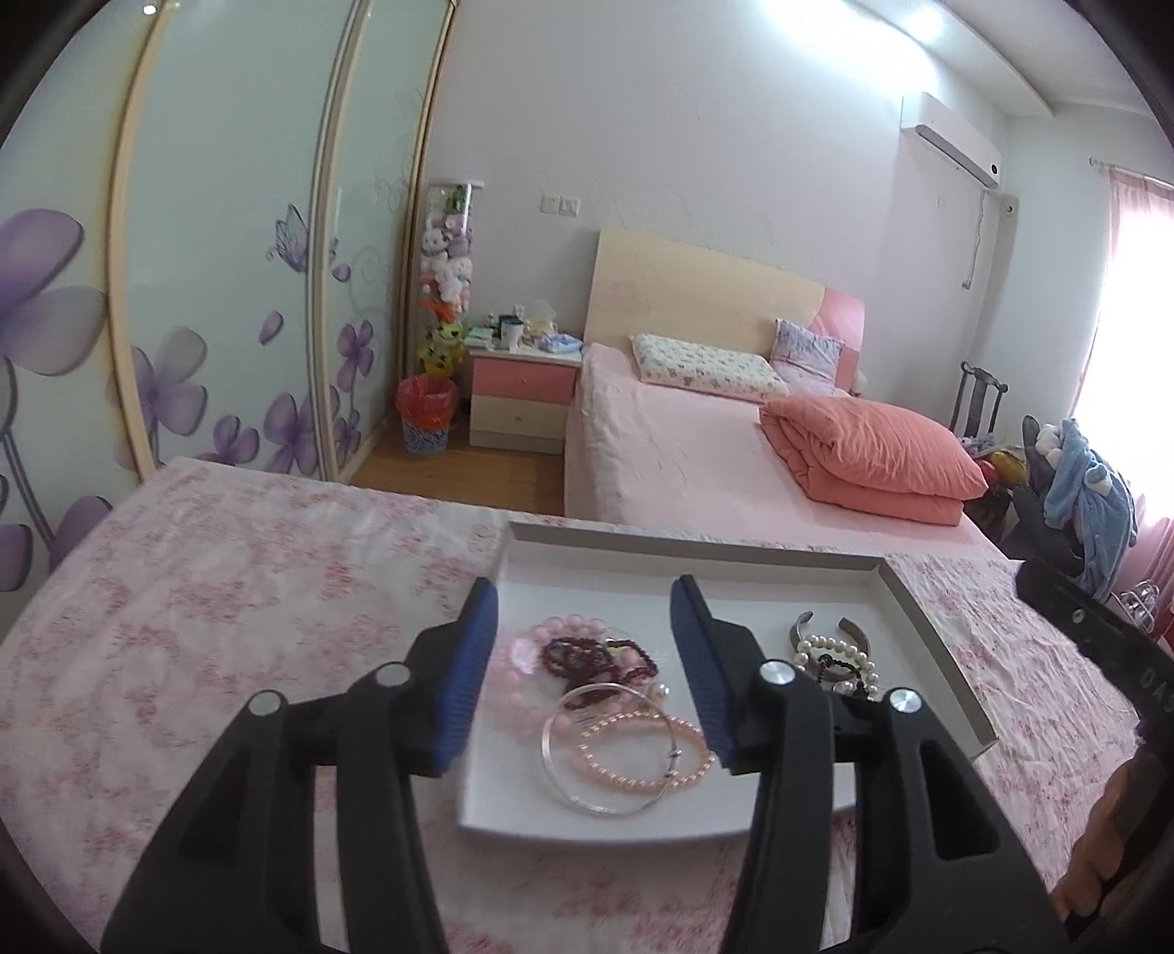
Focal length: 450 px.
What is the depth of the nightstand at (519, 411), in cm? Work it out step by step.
Real size ≈ 45.6 cm
Opposite edges: (516, 449), (526, 347)
Size in the image = √((526 − 516)² + (449 − 347)²) = 102 px
Depth = focal length × real size / size in the image = 450 × 45.6 / 102 = 201.2 cm
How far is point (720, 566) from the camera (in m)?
0.327
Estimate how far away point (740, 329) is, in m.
2.045
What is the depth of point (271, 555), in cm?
27.2
